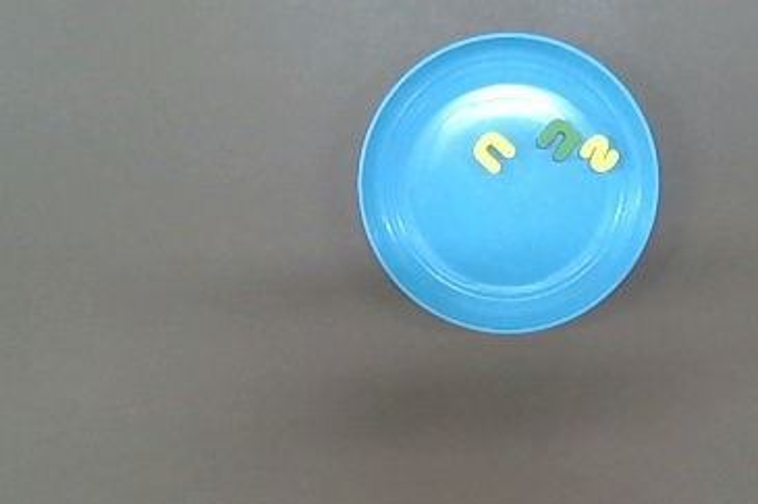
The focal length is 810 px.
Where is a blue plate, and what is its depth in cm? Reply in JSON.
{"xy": [509, 166], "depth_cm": 54.6}
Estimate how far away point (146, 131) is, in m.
0.55
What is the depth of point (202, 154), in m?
0.55
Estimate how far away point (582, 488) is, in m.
0.60
